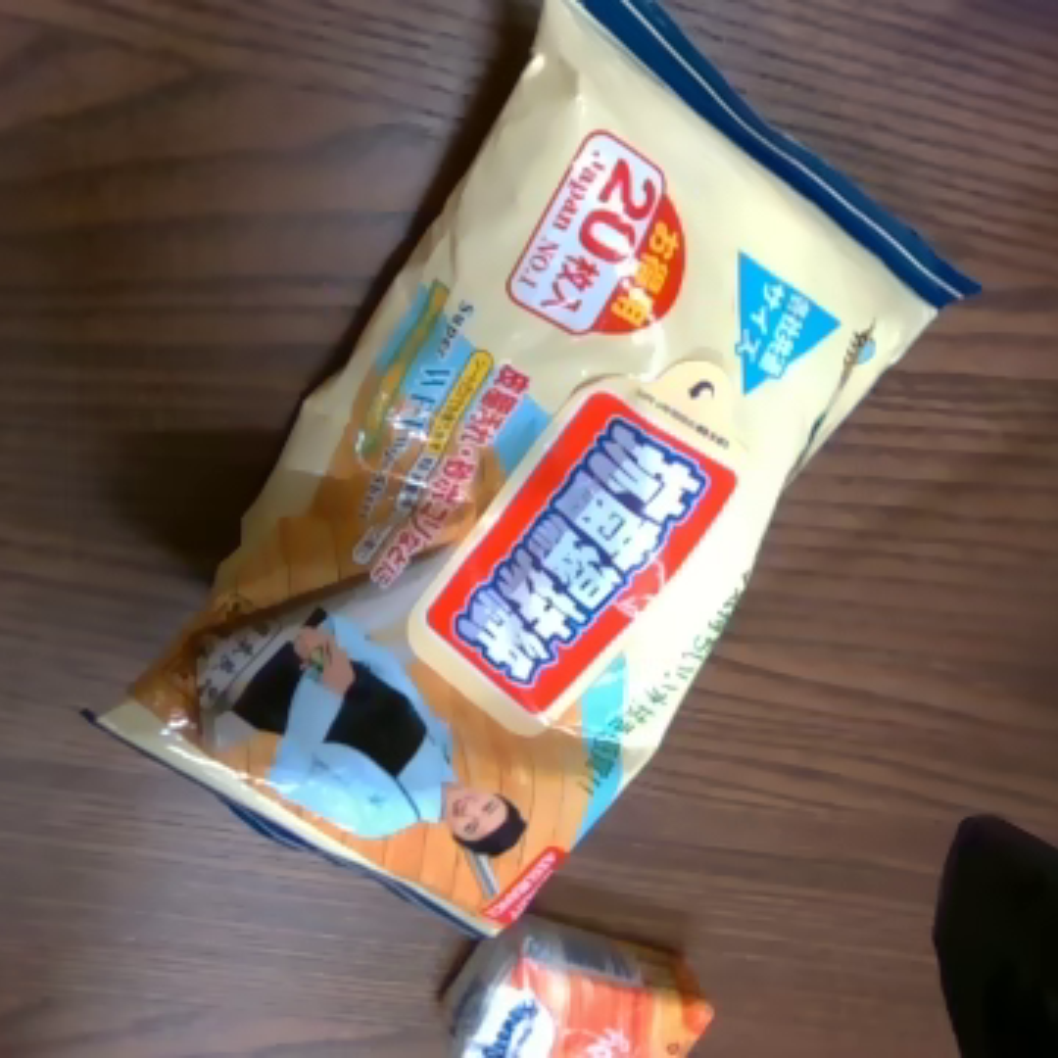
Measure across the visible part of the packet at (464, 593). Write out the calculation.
Physical span ≈ 19.8 cm
Edges: (298, 845), (770, 131)
Span in the image = sqrt((770 - 298)^2 + (845 - 131)^2) = 856 px
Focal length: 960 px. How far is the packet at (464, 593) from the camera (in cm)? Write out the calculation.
Distance from the camera = focal length * physical span / span in the image = 960 * 19.8 / 856 = 22.2 cm
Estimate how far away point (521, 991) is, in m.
0.29
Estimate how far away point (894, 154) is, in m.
0.24
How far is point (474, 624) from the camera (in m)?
0.25
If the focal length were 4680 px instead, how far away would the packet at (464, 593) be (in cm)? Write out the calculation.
Distance from the camera = focal length * physical span / span in the image = 4680 * 19.8 / 856 = 108.3 cm
